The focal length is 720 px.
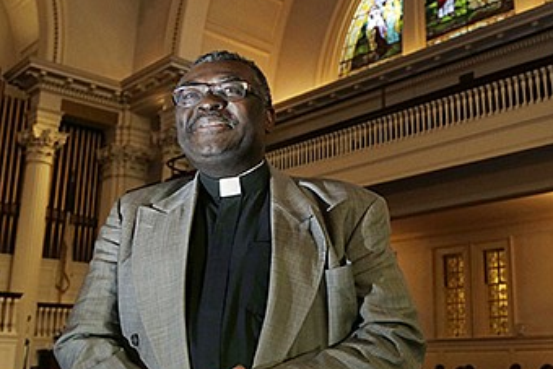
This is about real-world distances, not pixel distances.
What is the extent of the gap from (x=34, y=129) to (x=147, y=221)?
1182 centimetres

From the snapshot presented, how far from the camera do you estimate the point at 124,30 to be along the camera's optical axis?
1384 centimetres

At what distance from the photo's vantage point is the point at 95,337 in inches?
54.9

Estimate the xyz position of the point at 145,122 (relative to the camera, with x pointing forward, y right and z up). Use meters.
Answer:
(13.74, -2.43, 1.16)

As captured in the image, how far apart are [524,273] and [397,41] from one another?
4541 millimetres

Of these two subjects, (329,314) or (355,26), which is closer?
(329,314)

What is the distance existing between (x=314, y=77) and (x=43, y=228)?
541 centimetres

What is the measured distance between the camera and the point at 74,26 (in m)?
13.1

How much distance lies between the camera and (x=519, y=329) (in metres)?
10.2

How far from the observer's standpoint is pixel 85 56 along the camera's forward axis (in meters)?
13.2

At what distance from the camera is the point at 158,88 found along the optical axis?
501 inches

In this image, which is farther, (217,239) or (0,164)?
(0,164)

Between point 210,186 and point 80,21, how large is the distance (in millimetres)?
12518

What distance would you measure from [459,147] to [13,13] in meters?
11.2

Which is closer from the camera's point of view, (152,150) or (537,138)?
(537,138)

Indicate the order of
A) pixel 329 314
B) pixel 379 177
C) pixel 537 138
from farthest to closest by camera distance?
pixel 379 177, pixel 537 138, pixel 329 314

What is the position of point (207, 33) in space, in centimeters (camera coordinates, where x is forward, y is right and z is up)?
(1331, -125, 278)

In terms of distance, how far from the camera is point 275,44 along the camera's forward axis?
14360 millimetres

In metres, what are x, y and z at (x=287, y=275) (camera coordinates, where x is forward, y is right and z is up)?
(1.30, 0.02, -0.16)

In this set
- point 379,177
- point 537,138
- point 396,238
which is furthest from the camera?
point 396,238

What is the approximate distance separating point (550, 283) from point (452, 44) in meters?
3.77

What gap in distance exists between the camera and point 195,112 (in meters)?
1.45

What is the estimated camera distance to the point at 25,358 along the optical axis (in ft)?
36.6
